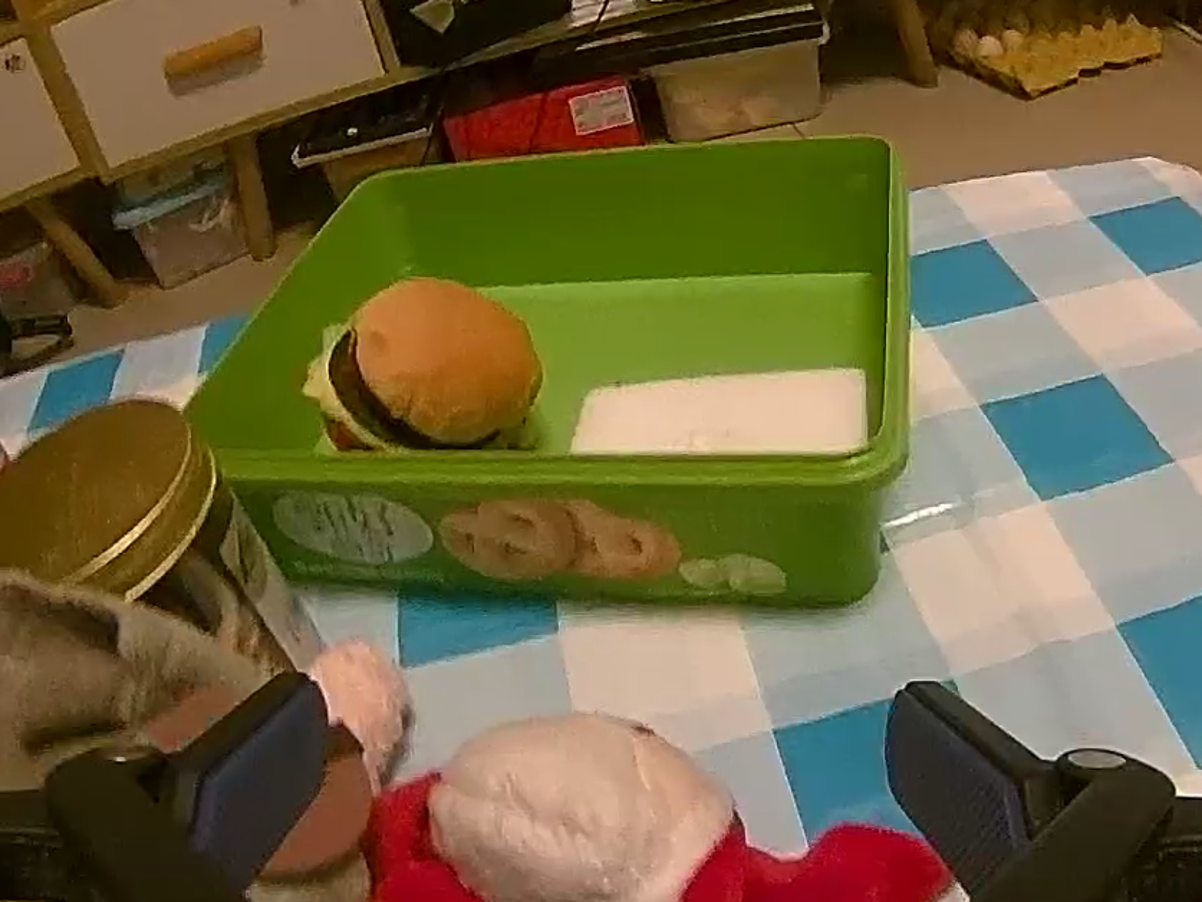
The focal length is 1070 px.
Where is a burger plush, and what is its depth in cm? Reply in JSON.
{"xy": [432, 366], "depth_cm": 35.4}
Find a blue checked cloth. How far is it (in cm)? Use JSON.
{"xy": [1173, 536], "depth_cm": 31.1}
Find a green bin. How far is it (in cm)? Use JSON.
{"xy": [671, 256], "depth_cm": 47.5}
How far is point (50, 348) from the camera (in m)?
1.258
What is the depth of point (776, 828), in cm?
27.0
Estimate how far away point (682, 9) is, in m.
1.132
